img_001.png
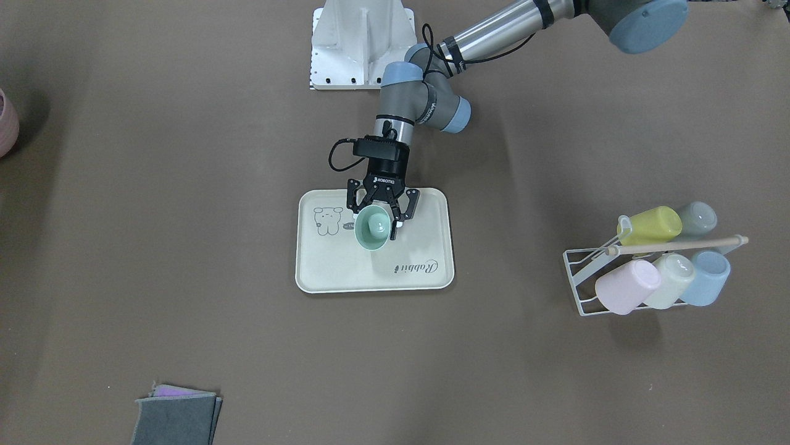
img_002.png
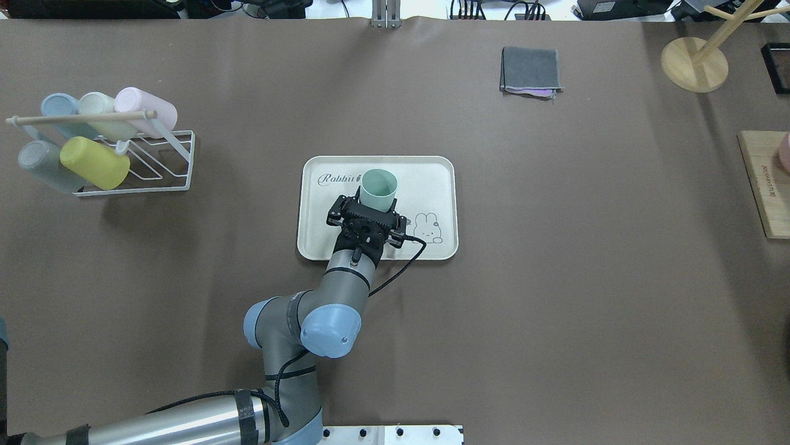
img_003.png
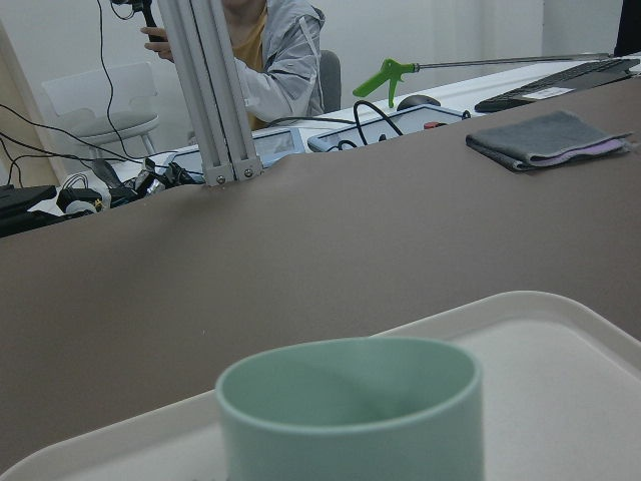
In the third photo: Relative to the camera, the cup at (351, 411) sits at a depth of 7.3 inches.
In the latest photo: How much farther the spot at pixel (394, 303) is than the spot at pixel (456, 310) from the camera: 1.7 inches.
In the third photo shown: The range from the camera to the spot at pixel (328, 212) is 17.1 inches.
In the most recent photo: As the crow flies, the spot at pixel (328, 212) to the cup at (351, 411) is 10.5 inches.
